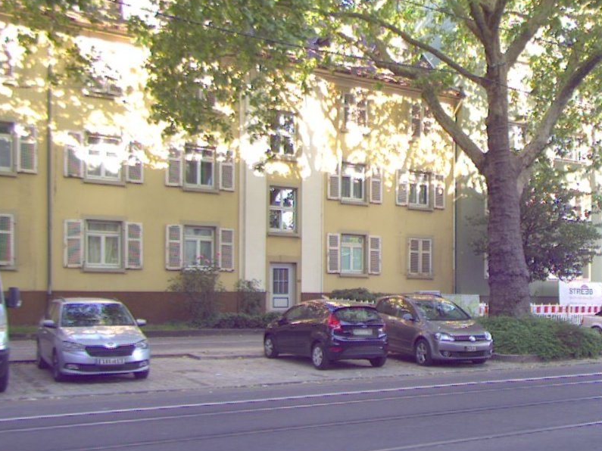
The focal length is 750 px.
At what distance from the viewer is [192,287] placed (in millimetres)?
25938

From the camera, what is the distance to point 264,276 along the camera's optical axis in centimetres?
2930

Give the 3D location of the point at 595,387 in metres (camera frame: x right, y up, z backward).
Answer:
(4.64, -2.45, -11.19)

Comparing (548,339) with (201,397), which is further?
(548,339)

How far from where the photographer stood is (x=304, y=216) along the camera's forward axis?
30.3 metres

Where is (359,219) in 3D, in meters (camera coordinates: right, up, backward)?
(2.53, 0.25, -31.79)

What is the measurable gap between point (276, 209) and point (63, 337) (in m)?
16.8

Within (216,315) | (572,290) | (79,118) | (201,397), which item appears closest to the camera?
(201,397)

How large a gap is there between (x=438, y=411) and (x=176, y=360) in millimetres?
9079

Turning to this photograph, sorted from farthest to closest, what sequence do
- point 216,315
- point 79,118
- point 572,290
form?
point 572,290 > point 79,118 > point 216,315

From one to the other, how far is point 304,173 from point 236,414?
2178 centimetres

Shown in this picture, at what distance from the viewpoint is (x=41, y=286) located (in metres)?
25.8

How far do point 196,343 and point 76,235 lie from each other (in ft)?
26.1

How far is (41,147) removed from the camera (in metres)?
26.1

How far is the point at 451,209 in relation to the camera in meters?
34.0

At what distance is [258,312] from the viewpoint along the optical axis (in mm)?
25363

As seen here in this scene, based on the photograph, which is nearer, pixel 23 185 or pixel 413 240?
pixel 23 185

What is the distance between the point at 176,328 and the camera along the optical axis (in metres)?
23.7

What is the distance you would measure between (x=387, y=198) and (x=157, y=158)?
398 inches

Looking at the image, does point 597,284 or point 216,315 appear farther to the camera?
point 597,284

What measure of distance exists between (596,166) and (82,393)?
3243cm

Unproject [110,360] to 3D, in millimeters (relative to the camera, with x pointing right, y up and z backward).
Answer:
(-3361, -2334, -13575)

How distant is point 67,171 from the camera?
26392mm
